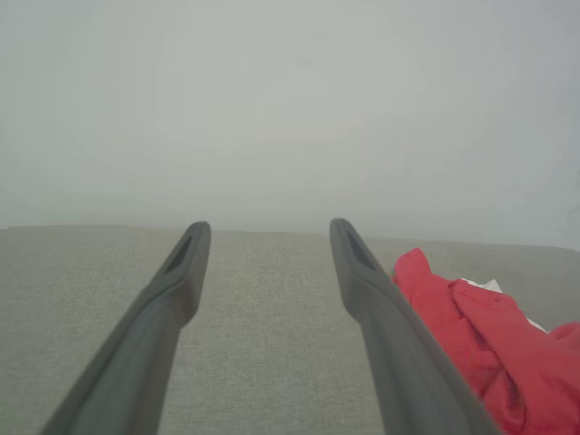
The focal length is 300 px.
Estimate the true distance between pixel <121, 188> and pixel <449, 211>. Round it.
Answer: I'd say 69 cm.
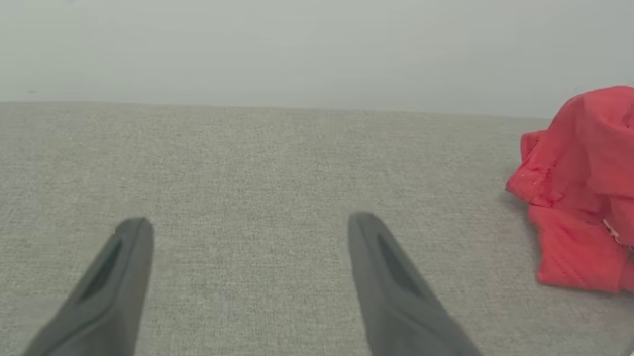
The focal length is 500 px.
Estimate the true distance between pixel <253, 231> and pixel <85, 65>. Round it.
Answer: I'd say 40 cm.
